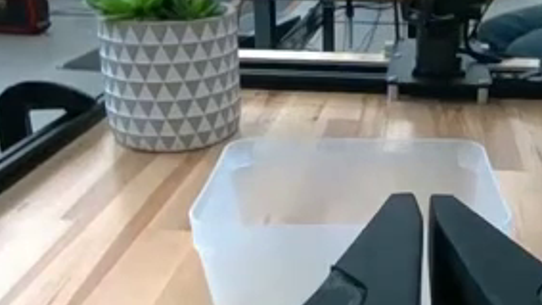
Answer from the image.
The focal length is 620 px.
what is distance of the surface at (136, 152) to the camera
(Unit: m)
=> About 0.631 m.
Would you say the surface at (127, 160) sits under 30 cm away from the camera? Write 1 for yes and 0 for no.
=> 0
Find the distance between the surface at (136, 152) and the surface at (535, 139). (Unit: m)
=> Estimated: 0.398 m.
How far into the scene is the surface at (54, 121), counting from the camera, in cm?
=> It's roughly 67.4 cm from the lens.
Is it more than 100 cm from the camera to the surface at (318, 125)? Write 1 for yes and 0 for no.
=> 0
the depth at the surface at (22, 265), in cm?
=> The camera is 46.0 cm from the surface at (22, 265).
